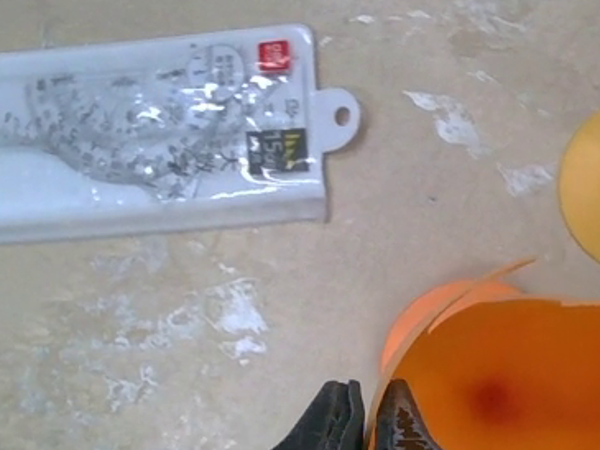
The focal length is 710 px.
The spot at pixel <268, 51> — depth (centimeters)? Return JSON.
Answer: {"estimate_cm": 30.7}
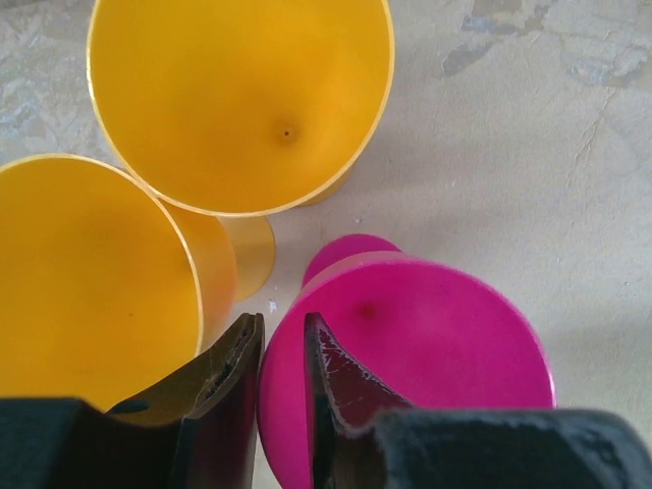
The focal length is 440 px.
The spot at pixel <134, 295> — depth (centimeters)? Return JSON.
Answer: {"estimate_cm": 20.1}
